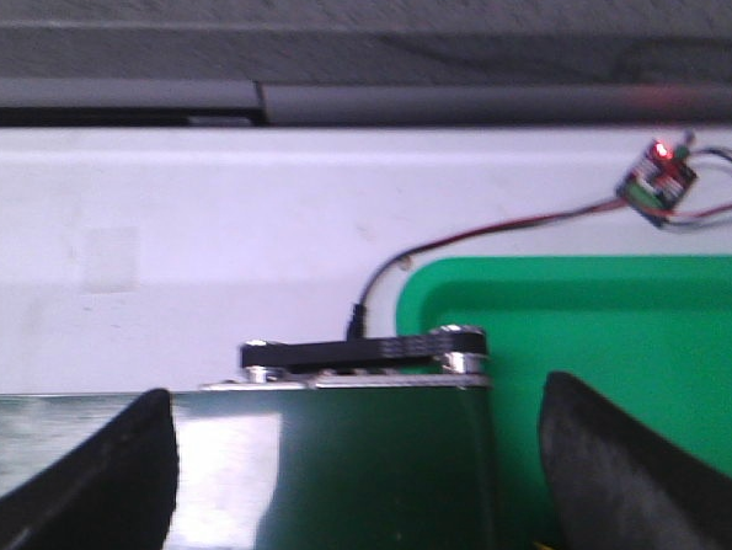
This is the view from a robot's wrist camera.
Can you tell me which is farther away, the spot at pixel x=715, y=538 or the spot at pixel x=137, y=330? The spot at pixel x=137, y=330.
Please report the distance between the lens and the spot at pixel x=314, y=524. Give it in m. 0.249 m.
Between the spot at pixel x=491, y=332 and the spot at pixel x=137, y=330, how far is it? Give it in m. 0.197 m.
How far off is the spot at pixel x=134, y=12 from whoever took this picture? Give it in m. 0.298 m.
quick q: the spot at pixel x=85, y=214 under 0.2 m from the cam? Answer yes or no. No.
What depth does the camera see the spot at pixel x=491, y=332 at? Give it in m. 0.345 m.
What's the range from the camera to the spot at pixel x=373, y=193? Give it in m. 0.372 m.
